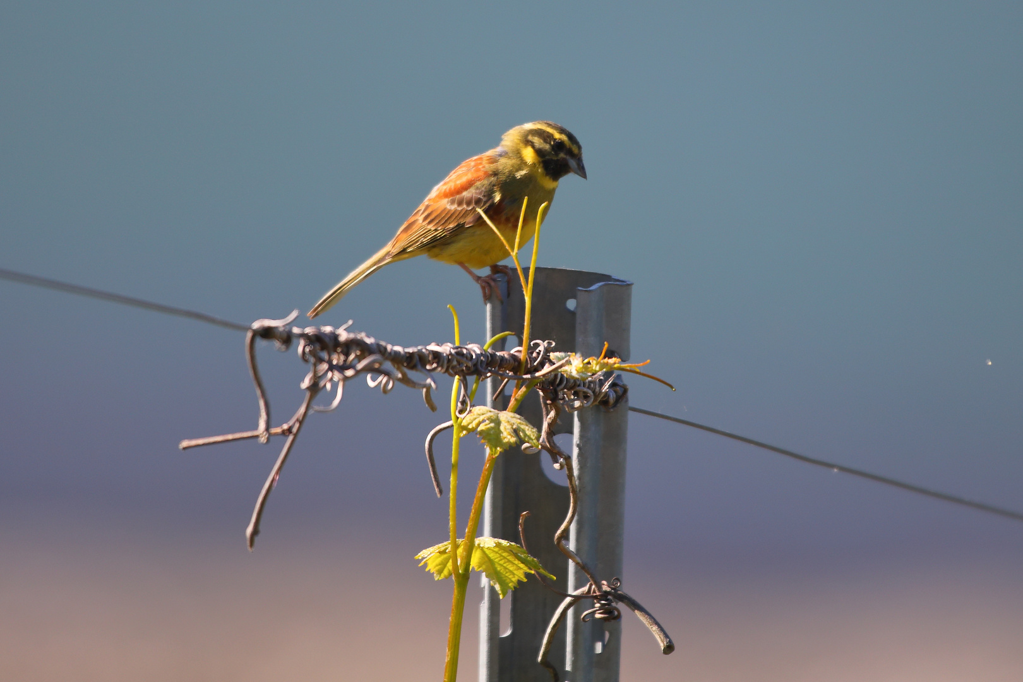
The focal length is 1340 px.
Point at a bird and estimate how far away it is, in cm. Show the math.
Pixel: (484, 192)
Opposite edges: (310, 317), (576, 139)
Size in pixels = √((576 - 310)² + (317 - 139)²) = 320 px
Real size ≈ 13.8 cm
Depth = focal length × real size / size in pixels = 1340 × 13.8 / 320 = 57.8 cm
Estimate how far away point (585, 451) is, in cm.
40.4
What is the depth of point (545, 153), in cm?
58.6
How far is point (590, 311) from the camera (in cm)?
40.9
